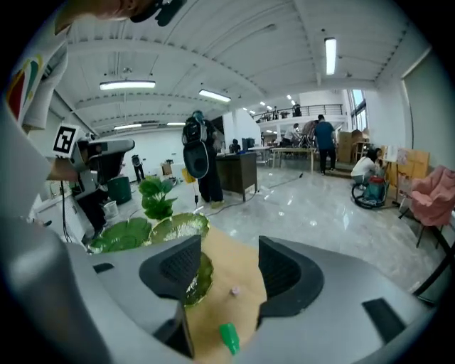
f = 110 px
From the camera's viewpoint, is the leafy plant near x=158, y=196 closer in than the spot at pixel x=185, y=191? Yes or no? yes
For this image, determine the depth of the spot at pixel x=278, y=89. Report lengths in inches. Its depth is about 110.3 inches.
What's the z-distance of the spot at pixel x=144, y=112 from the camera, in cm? Around 323.5 centimeters.
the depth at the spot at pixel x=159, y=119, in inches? Roughly 161.1 inches from the viewpoint.
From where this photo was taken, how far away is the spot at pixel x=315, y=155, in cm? Around 293.9 centimeters.
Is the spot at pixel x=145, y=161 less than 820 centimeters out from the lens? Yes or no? yes
